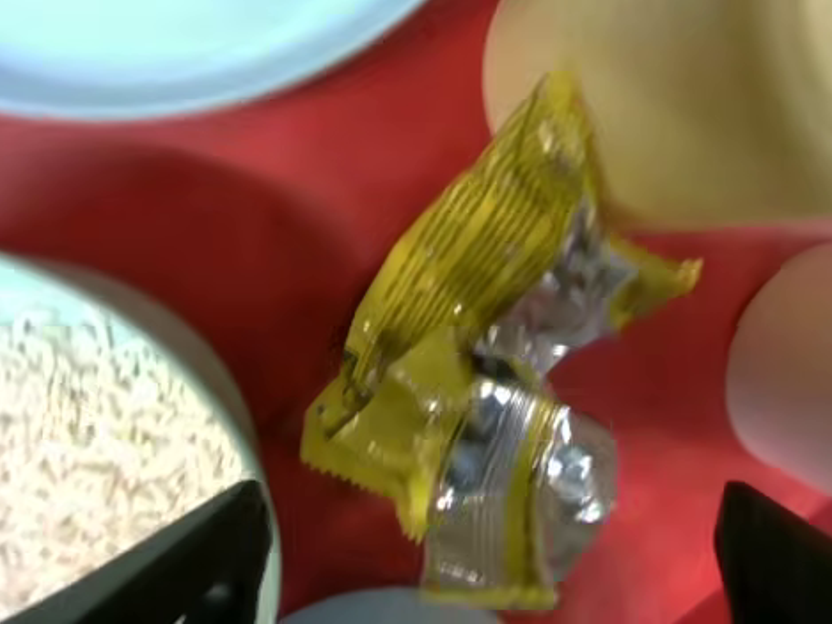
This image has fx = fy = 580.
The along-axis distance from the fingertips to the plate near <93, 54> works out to 5 centimeters.
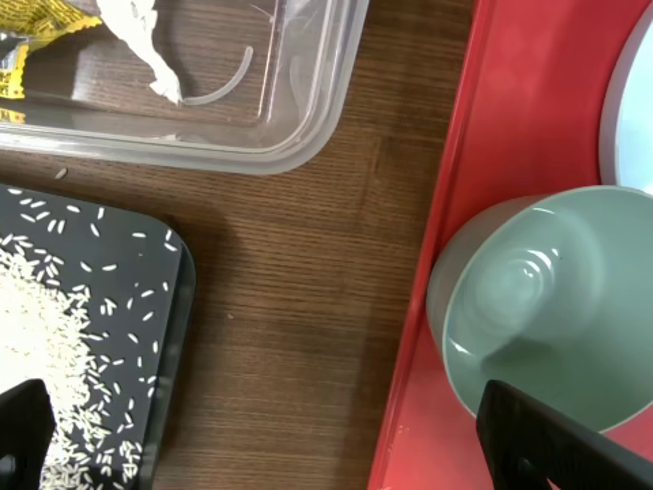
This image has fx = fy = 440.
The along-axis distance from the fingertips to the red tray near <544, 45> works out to 16 centimeters.
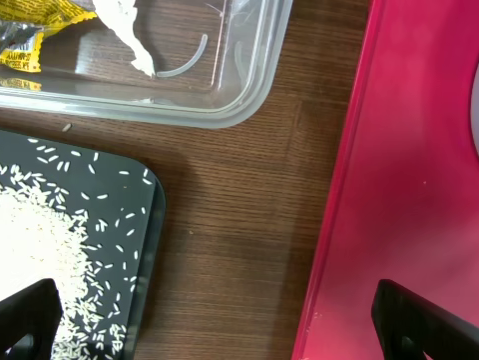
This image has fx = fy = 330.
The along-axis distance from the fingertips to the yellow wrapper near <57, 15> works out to 12 centimeters.
